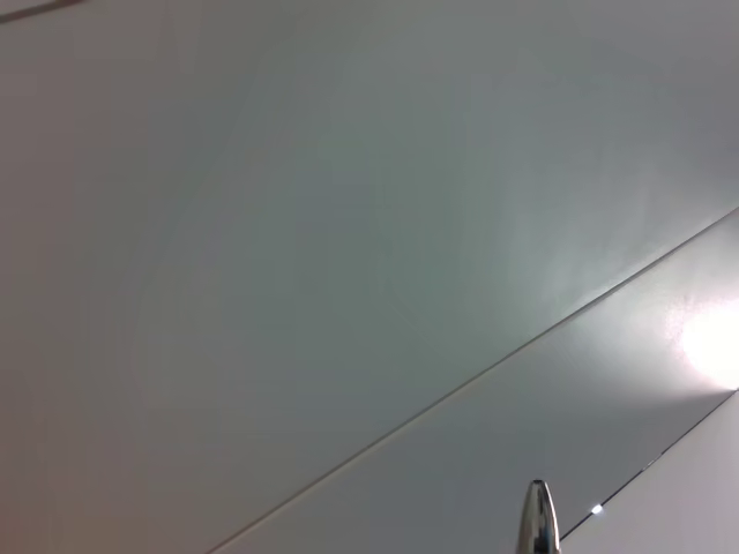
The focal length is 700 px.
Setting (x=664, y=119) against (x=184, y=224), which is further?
(x=664, y=119)

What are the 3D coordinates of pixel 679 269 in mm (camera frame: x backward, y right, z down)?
(-841, 377, -12)

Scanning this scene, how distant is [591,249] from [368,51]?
363 millimetres

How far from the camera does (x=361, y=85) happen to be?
44.8 cm

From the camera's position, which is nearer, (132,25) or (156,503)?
(132,25)

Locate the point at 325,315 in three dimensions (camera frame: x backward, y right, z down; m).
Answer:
(-0.514, -0.027, 0.026)

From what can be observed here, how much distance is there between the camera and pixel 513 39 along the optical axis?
1.680ft

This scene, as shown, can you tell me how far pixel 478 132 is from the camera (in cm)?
52.9

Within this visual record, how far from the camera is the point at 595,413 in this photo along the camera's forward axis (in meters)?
0.867

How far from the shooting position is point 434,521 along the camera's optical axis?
733 millimetres

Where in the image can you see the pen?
(539, 519)

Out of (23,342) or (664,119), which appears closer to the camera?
(23,342)

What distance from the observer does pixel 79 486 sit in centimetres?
45.0

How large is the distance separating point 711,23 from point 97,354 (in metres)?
0.611

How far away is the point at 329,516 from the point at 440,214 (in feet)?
0.934

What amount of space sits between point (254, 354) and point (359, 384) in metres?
0.114

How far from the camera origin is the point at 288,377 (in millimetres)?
518

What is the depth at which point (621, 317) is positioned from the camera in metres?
0.805
